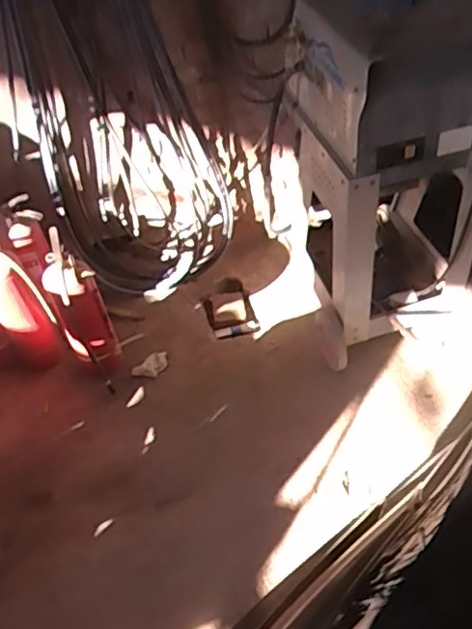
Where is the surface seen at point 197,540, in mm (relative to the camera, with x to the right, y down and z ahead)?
(-98, 575, 1450)

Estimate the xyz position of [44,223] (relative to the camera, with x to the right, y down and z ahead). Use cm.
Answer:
(-59.8, -28.4, 191.9)

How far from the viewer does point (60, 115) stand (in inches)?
76.12

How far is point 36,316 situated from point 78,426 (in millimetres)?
380

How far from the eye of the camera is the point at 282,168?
7.582ft

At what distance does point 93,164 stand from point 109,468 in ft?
3.464

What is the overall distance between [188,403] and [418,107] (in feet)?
3.540

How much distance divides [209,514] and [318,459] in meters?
0.327

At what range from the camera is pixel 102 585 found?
1.425 meters

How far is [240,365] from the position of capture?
1.948 m

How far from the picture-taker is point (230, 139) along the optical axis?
2.190 metres

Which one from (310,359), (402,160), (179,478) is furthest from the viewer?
(310,359)

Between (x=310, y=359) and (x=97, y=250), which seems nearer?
(x=310, y=359)

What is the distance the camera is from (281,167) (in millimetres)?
2313

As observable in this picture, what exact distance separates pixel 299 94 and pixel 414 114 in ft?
1.546

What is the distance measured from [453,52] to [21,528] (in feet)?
5.296

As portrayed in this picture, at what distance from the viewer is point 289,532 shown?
4.674ft

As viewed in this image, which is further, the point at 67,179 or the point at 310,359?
the point at 67,179

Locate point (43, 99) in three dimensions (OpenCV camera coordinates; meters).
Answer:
(-0.594, -0.667, 1.927)

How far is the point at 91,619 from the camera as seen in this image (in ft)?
4.518

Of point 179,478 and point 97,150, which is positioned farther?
point 97,150

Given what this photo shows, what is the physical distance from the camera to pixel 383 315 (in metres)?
1.801

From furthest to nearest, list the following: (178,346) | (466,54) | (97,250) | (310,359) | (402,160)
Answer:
(97,250)
(178,346)
(310,359)
(402,160)
(466,54)
